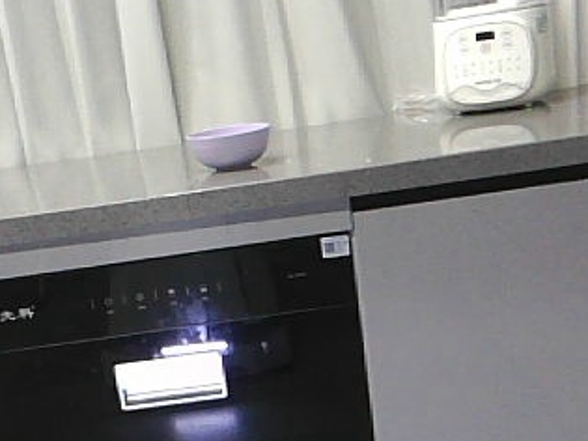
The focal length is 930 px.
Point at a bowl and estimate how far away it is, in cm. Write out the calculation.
Location: (232, 146)
Opposite edges: (193, 152), (265, 142)
Size in the image = √((265 − 193)² + (152 − 142)²) = 73 px
True size ≈ 11.0 cm
Depth = focal length × true size / size in the image = 930 × 11.0 / 73 = 140.1 cm
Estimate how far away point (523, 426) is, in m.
1.418
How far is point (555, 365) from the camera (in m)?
1.383
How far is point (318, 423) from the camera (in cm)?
141.9
